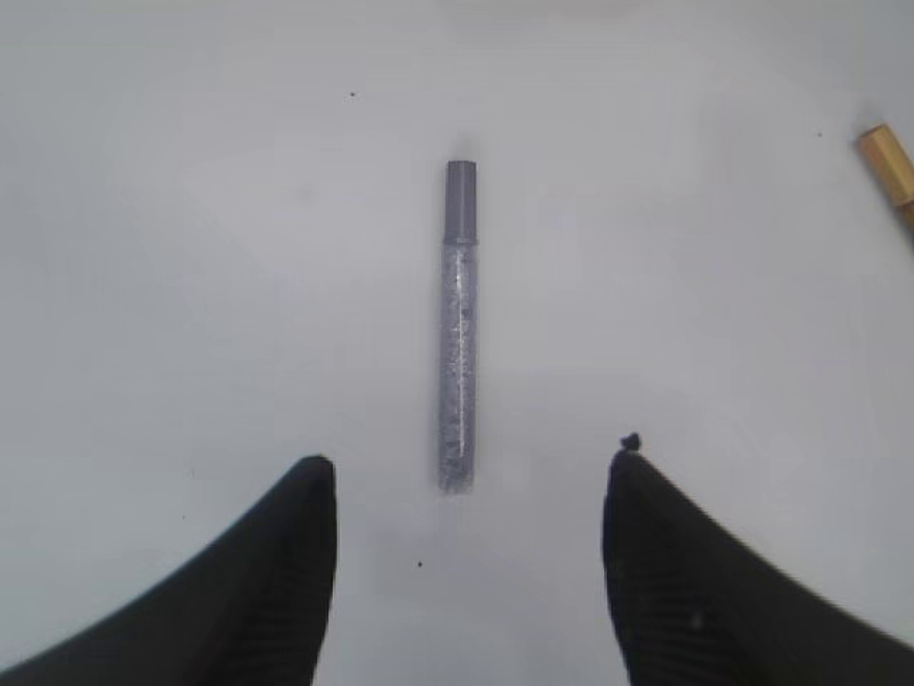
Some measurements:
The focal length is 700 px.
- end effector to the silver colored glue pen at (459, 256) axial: 16 cm.
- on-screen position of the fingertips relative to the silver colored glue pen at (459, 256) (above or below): Below.
